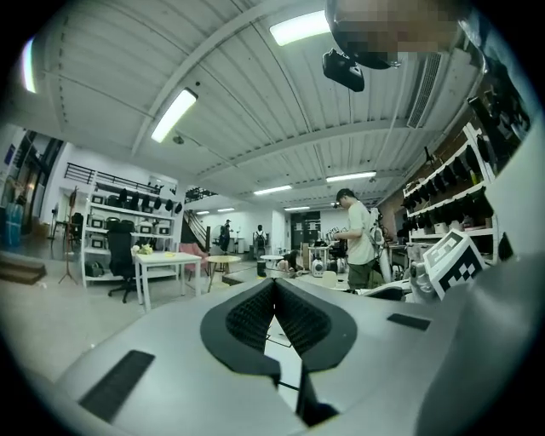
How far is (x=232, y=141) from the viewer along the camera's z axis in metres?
2.357

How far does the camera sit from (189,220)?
5.640 meters

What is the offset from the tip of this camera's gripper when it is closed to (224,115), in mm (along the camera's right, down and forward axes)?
(-779, -1675, 1590)

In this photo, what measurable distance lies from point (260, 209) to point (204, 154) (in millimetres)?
2981

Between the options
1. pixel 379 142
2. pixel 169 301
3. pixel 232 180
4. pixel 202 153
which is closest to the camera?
pixel 169 301

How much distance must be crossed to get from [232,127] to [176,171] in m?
2.432

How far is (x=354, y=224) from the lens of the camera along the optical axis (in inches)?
58.83

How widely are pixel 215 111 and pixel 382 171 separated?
14.782 feet

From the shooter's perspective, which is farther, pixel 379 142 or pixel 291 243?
pixel 291 243

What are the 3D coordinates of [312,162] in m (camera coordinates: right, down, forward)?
(1.047, -1.371, 3.086)

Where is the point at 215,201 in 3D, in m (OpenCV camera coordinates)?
(-2.514, -0.621, 5.375)

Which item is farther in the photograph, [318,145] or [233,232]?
[233,232]

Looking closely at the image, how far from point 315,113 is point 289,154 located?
3.914ft

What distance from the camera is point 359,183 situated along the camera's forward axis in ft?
12.889

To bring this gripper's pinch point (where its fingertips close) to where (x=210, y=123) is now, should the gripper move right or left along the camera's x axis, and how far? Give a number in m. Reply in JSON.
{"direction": "left", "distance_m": 1.072}

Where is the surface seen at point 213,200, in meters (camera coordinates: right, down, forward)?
(-2.602, -0.662, 5.386)

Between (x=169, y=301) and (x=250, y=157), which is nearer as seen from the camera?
(x=169, y=301)

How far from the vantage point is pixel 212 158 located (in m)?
2.878

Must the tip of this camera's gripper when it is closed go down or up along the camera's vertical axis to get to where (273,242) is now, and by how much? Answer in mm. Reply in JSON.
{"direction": "down", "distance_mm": 968}

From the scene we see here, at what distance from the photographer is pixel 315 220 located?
16.563 ft

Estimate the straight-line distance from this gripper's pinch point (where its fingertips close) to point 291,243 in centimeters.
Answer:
540.7

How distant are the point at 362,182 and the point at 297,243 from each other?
11.045 feet

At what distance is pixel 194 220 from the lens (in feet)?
18.538

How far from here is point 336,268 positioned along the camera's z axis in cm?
328.6

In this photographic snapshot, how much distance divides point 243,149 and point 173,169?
7.531 feet

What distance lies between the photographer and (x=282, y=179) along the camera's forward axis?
4115mm

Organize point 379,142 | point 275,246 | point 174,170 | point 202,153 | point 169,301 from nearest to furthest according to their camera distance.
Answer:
point 169,301 → point 379,142 → point 202,153 → point 174,170 → point 275,246
